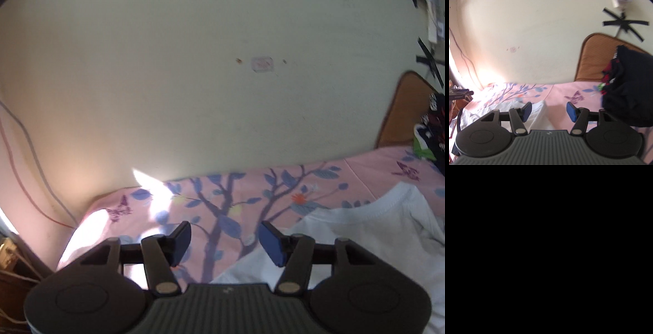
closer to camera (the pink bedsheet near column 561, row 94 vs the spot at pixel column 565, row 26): the spot at pixel column 565, row 26
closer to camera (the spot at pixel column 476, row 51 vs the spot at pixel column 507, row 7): the spot at pixel column 507, row 7
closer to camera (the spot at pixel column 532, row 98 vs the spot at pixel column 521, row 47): the spot at pixel column 521, row 47
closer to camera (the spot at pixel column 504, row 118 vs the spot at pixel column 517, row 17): the spot at pixel column 504, row 118
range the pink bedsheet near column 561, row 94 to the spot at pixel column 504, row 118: 0.260 meters
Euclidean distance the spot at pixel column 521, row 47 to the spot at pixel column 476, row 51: 0.366 meters
